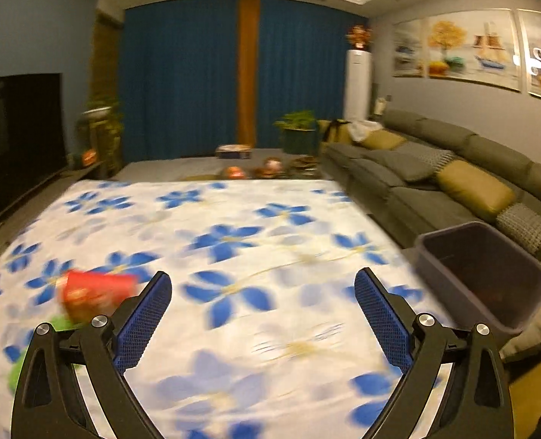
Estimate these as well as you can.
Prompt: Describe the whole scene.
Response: A two-fingered gripper reaches over a table covered in a white cloth with a floral print, with a reddish object and something green at the left and a dark plastic bin at the right. Behind it is a living room with a long sofa and cushions, framed pictures, a potted plant and tall curtains.

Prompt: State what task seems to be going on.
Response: The gripper seems to be getting ready to pick up items from the table, perhaps to put them in the bin.

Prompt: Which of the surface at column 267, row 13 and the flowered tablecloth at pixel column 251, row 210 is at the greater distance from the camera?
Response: The surface at column 267, row 13

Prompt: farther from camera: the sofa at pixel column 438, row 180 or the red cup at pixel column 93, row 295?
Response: The sofa

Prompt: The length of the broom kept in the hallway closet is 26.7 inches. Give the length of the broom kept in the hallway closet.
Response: 26.7 inches

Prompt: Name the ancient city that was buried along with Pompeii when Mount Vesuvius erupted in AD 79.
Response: Herculaneum was buried along with Pompeii in that eruption.

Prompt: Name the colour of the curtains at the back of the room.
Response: Dark blue

